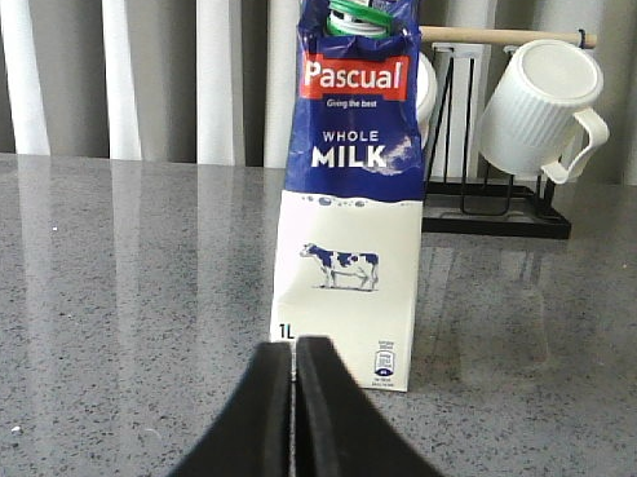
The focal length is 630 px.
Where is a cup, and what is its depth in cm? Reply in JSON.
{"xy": [548, 88], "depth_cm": 50.5}
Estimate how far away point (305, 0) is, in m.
0.30
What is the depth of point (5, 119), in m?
0.80
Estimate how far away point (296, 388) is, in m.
0.10
